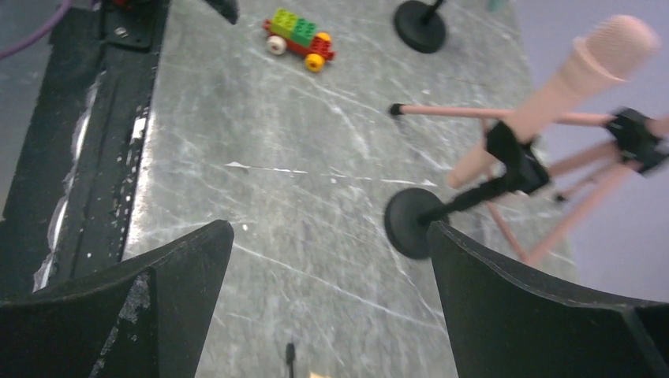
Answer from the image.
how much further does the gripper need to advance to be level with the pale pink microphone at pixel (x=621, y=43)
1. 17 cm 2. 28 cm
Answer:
1
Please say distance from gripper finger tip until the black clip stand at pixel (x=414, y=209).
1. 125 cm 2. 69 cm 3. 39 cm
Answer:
3
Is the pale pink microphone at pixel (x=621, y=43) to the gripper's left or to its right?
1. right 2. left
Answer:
1
